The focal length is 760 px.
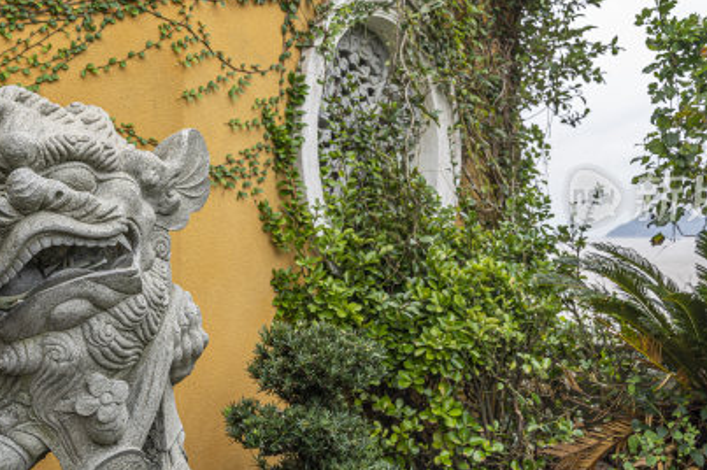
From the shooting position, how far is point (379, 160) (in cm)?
456

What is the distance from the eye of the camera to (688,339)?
3.60m

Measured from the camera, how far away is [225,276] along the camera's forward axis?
3.68 meters

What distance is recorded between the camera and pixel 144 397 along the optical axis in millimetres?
1872

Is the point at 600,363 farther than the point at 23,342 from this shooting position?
Yes

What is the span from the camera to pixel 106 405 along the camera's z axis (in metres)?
1.75

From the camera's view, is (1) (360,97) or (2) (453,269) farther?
(1) (360,97)

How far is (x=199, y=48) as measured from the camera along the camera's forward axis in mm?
3559

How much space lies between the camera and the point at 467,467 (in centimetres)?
382

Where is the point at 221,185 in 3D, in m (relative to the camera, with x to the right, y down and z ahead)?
(-0.65, -0.25, 3.67)

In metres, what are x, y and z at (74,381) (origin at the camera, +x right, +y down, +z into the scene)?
(-0.66, 0.34, 1.74)

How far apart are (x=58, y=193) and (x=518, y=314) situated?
290 cm

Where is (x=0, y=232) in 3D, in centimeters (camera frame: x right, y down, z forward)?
(-80, 0, 164)

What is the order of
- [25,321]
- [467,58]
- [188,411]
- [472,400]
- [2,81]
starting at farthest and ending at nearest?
[467,58]
[472,400]
[188,411]
[2,81]
[25,321]

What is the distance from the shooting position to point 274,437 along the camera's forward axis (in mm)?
2819

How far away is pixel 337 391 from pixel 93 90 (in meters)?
1.66

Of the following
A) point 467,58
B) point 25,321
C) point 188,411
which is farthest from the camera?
point 467,58

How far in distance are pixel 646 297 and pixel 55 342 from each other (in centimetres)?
296

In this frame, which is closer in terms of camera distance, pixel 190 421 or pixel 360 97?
pixel 190 421

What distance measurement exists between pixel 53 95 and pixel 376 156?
2018 millimetres

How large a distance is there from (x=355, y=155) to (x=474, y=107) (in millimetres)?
1228

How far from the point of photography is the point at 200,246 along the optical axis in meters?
3.55

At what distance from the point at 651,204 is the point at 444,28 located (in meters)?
1.72
